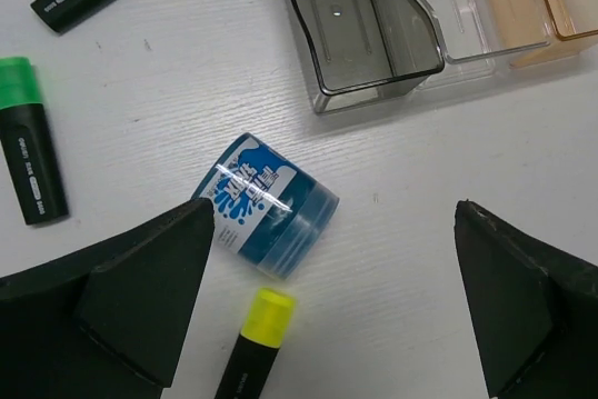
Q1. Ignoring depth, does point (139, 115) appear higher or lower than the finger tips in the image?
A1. Higher.

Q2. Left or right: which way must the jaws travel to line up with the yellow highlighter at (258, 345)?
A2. Left.

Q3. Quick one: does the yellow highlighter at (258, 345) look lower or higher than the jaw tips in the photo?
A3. Lower.

